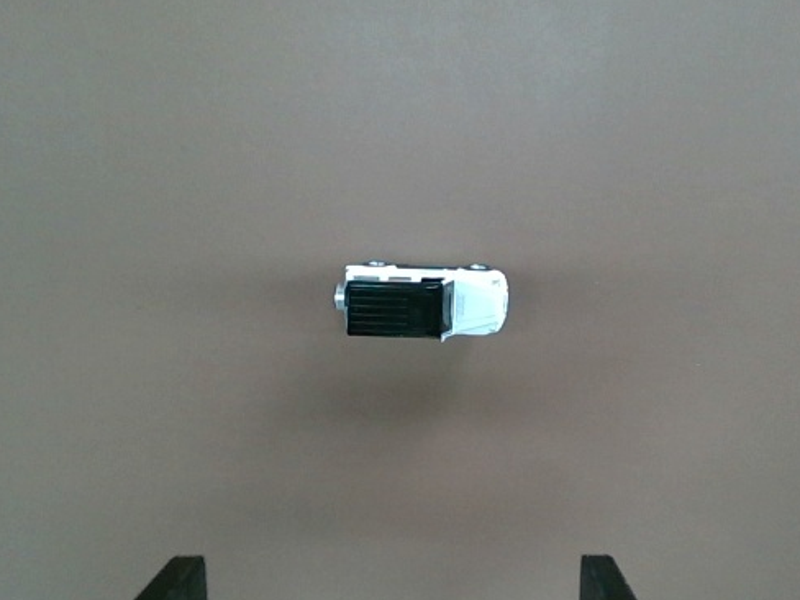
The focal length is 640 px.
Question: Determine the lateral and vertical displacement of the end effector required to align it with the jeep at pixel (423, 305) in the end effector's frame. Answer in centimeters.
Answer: right by 0, up by 5

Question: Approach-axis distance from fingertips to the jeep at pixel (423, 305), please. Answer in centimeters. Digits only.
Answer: 30

